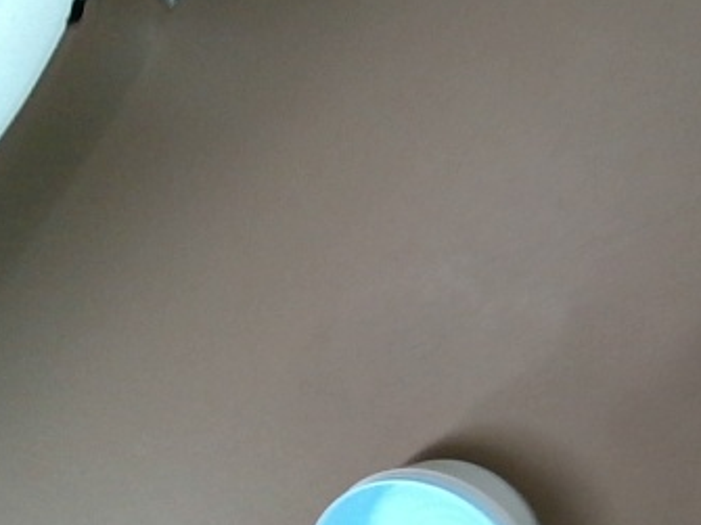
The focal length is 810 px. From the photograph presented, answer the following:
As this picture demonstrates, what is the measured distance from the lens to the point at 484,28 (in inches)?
15.39

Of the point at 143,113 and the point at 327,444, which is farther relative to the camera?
the point at 143,113

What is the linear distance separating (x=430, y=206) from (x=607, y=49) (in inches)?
4.50

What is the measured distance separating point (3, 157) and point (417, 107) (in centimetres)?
28.7

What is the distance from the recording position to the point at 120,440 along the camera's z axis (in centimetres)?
54.3

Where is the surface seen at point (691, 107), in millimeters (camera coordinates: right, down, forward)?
(150, -69, 348)

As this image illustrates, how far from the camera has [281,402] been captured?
477 millimetres

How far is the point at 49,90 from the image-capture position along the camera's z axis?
52.8 cm

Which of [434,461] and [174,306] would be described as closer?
[434,461]

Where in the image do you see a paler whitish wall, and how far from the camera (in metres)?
(488, 486), 0.392 metres

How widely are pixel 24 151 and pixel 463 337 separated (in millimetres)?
307

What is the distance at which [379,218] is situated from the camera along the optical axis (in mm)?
431

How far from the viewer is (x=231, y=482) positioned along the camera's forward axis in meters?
0.503

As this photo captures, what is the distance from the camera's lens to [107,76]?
0.505m

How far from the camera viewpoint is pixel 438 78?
0.405 meters

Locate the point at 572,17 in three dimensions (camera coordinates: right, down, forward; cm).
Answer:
(10.1, -11.2, 37.0)

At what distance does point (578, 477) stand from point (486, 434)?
5.3cm

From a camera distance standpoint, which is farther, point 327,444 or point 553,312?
point 327,444
